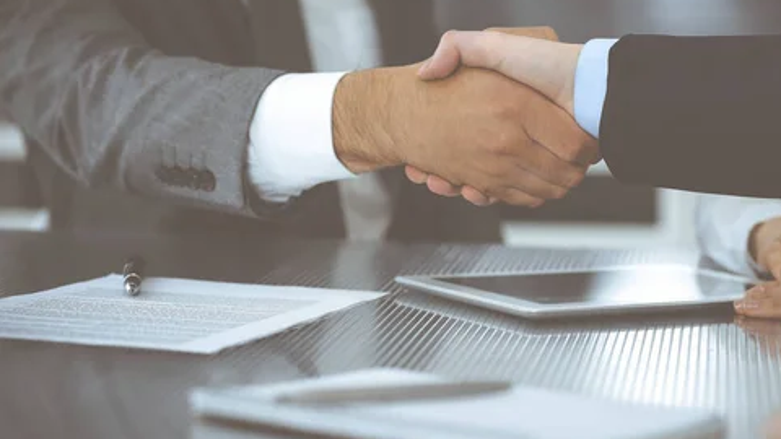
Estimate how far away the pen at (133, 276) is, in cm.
97.1
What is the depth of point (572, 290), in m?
0.944
